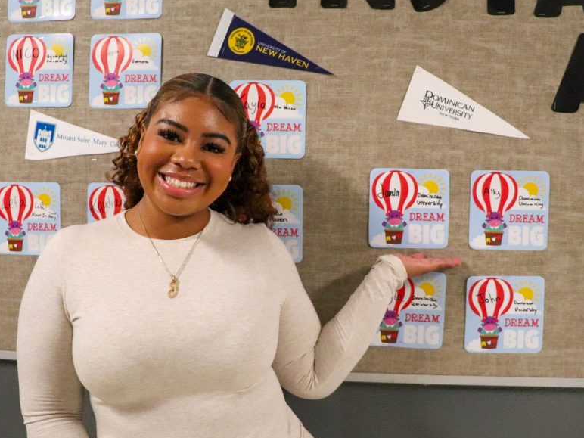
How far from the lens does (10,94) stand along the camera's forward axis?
106 centimetres

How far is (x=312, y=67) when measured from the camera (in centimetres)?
97

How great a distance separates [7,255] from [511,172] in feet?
3.94

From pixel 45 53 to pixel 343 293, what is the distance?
0.90 m

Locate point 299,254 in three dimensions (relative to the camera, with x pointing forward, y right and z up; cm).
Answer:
(101, 2, -8)

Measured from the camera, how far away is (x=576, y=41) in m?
0.93

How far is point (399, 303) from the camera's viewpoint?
1.00 meters

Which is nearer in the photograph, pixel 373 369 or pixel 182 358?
pixel 182 358

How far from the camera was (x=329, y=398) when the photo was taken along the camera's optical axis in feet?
3.46

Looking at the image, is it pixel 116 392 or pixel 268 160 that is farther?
pixel 268 160

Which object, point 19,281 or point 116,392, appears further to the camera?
point 19,281

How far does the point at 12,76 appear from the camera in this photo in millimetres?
1056

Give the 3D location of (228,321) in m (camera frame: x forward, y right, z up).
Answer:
(0.72, -0.10, -0.17)

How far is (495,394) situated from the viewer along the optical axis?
1.02m

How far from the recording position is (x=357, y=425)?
1054 millimetres

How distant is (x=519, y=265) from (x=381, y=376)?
16.0 inches

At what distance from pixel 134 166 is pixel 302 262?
0.42m

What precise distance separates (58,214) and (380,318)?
0.78 m

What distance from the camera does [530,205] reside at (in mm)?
954

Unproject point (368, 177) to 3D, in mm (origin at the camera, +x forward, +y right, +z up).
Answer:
(980, 176, 95)

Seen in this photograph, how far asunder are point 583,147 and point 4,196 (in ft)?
4.43
